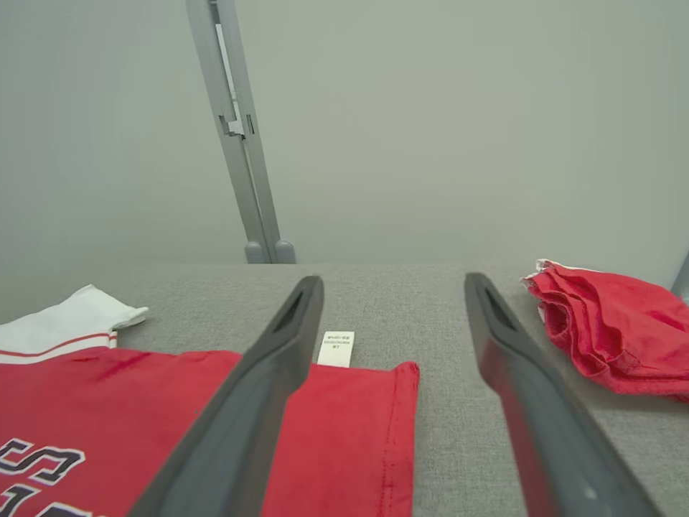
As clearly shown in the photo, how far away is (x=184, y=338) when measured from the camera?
343 mm

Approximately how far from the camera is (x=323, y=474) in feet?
0.72

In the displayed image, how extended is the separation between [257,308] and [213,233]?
1.624ft

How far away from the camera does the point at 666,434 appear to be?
219 millimetres

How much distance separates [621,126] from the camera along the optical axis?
614 mm

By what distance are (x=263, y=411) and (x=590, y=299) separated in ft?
0.98

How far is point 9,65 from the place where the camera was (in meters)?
0.67

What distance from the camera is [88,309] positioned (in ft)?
1.28

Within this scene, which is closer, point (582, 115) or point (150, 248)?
point (582, 115)

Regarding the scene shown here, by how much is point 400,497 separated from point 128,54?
0.79m

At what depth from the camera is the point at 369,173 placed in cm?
70.9

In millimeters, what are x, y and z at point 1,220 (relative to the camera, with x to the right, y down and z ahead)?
(-769, -85, 839)

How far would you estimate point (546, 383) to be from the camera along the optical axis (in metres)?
0.07

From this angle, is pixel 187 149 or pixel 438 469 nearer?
pixel 438 469

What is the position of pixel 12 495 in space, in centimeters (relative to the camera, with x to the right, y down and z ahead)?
(-20.7, 14.7, 22.7)

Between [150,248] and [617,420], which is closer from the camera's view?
[617,420]

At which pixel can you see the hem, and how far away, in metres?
(400, 431), 0.233 metres

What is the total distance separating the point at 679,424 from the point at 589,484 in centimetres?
28.0
